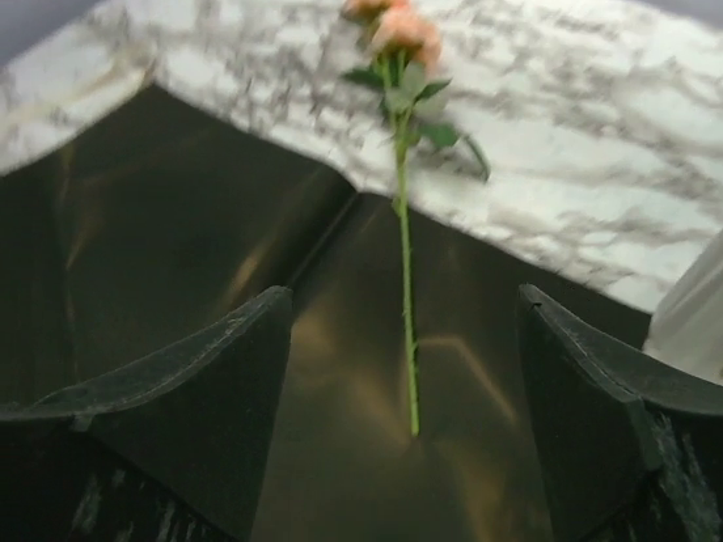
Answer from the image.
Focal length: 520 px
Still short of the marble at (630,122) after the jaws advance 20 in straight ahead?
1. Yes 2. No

2

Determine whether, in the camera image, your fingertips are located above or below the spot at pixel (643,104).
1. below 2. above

1

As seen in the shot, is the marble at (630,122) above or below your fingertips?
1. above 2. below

1

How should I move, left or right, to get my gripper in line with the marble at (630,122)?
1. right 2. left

1

